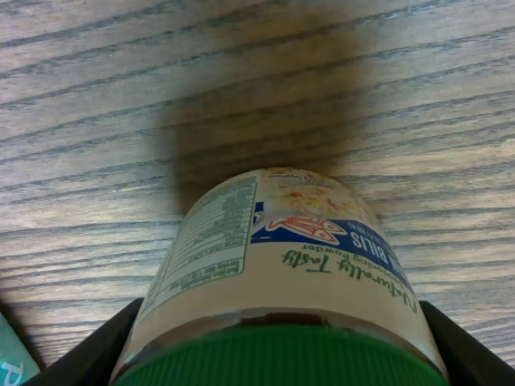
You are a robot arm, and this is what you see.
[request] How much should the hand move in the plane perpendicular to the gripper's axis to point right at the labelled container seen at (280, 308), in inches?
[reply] 0.1 inches left; 1.2 inches up
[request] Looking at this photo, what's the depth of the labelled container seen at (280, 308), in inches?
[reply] approx. 2.3 inches
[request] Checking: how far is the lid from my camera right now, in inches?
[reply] approx. 2.1 inches
